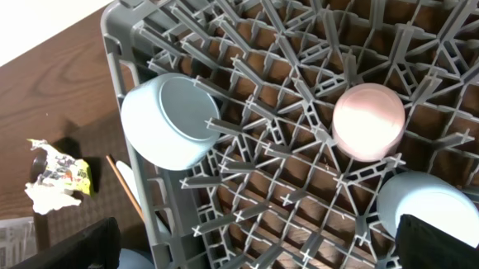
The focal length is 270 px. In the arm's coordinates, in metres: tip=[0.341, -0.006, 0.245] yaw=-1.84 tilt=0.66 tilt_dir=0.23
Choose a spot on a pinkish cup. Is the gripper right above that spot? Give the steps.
Pinkish cup: at (367, 115)
Going straight down, the gripper lands at: (331, 197)
Gap right in the image ≈ 0.042 m
Gap up in the image ≈ 0.074 m
Image right, in the arm's axes = (cos(yaw), sin(yaw)) = (cos(-1.84), sin(-1.84)) = (-0.266, -0.964)
Image up, in the arm's axes = (-sin(yaw), cos(yaw)) = (0.964, -0.266)
Move = gap right × image right + gap up × image up = 0.042 × (-0.266, -0.964) + 0.074 × (0.964, -0.266) = (0.060, -0.060) m
New position = tip + move = (0.341, -0.006) + (0.060, -0.060) = (0.401, -0.066) m
Distance to move = √(0.060² + (-0.060)²) = 0.085 m
Lined up (within 0.02 m)? 0.085 ≥ 0.02, so no
